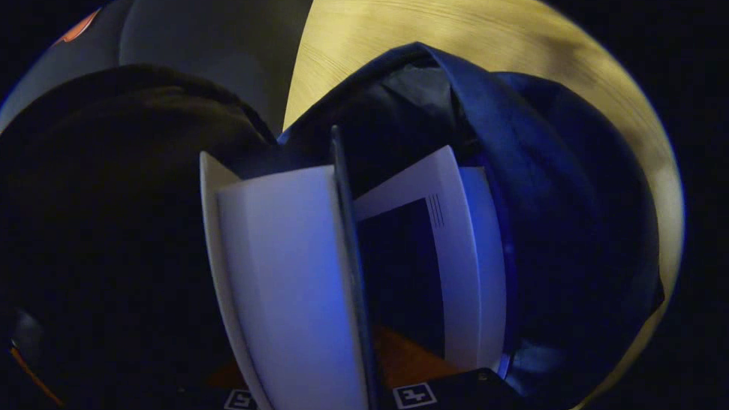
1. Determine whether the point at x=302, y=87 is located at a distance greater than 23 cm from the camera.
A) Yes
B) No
A)
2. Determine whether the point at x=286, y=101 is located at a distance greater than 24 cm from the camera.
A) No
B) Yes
B)
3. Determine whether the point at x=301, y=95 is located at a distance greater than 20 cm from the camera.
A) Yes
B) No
A)
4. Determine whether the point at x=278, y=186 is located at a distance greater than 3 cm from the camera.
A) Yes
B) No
A)
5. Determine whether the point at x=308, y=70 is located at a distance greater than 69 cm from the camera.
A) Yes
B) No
B)
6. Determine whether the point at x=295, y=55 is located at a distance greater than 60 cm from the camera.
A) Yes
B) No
B)
